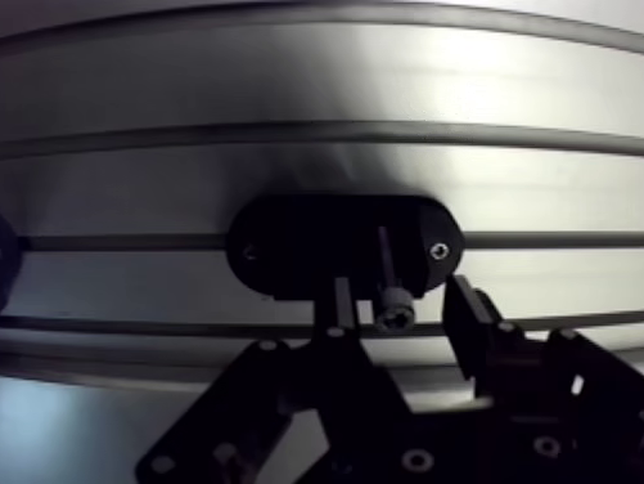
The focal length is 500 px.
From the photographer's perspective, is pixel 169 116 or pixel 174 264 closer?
pixel 169 116

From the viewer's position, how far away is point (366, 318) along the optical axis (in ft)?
0.788

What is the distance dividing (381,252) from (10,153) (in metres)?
0.182

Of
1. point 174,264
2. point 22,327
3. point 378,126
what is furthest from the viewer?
point 22,327

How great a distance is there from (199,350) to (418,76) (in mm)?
172

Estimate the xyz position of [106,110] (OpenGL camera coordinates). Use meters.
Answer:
(-0.093, 0.057, -0.192)

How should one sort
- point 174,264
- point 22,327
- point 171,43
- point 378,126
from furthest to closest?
point 22,327 > point 174,264 > point 378,126 > point 171,43

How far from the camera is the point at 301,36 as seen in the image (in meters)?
0.182

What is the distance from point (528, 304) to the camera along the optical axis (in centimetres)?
23.7

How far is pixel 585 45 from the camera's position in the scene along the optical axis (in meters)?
0.181

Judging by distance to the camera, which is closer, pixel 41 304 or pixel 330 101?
pixel 330 101

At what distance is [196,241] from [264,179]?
0.046 meters

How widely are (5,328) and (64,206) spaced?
0.101 metres

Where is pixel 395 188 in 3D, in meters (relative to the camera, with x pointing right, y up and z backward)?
(0.031, 0.023, -0.210)

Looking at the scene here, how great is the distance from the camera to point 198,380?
249 millimetres

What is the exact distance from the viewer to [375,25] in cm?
18.0

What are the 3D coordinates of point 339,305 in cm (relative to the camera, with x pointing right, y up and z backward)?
(0.6, -2.0, -15.6)

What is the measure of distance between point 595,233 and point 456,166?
90 millimetres

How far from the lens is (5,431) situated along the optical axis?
0.889 feet

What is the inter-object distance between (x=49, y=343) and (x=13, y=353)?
3.2 centimetres

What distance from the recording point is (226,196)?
211 millimetres

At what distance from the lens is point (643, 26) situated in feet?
0.573

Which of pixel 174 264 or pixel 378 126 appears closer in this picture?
pixel 378 126
